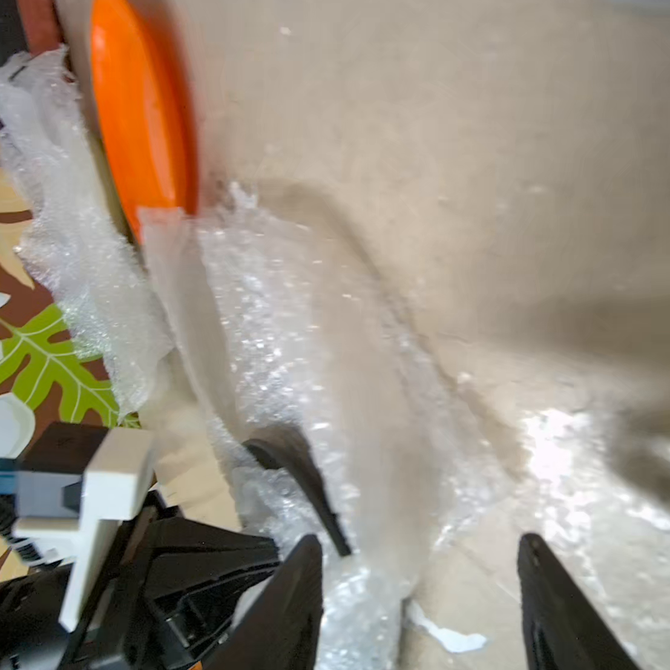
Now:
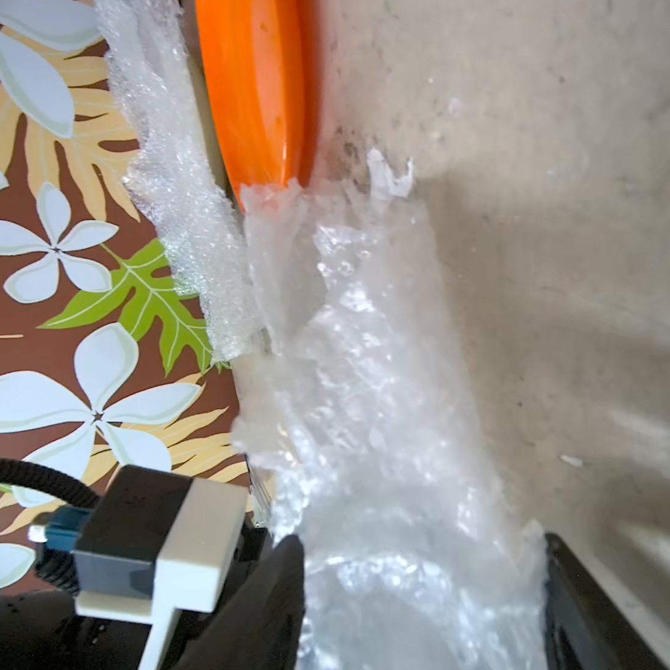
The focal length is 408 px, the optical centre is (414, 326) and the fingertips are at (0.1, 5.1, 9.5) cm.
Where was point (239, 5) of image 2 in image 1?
[132, 90]
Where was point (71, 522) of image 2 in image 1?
[6, 466]
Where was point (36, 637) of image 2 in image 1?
out of view
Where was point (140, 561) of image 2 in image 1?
[71, 475]
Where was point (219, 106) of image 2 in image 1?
[118, 167]
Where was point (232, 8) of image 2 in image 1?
[127, 93]
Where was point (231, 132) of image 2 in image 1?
[128, 184]
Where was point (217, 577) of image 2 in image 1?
[135, 485]
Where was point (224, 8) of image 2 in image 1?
[120, 92]
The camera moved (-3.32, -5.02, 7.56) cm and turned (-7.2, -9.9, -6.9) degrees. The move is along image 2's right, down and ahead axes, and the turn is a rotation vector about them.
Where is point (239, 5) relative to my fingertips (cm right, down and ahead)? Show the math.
Match in image 1: (132, 90)
Lens distortion: small, but non-square pixels can throw off triangulation
Depth by eye: about 19.3 cm
Right of the camera: about -8.3 cm
Down from the camera: about -14.2 cm
Offset = (right, down, depth) - fingertips = (-8.3, -14.2, 19.3) - (0.1, 5.1, 9.5) = (-8.4, -19.3, 9.8) cm
If I closed now, would that point be between the fingertips? no
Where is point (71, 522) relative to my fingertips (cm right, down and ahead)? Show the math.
Match in image 1: (6, 466)
Lens distortion: small
With the camera's turn undone = (6, 466) rotated by (7.2, 9.9, 6.9) degrees = (126, 358)
Shift in y = 358 - 522 = -164 px
Pixels from centre = 358 - 326 = 32 px
Depth = (focal length * move down - pixels from centre * move ahead) / shift = (408 * (-5.02) - 32 * 7.56) / (-164) = (-2048.16 - 241.92) / (-164) = -2290.08 / (-164) = 14.0 cm
Right of the camera: about -11.8 cm
Down from the camera: about 6.3 cm
Offset = (right, down, depth) - fingertips = (-11.8, 6.3, 14.0) - (0.1, 5.1, 9.5) = (-11.9, 1.2, 4.5) cm
If I closed now, would that point be between the fingertips? no
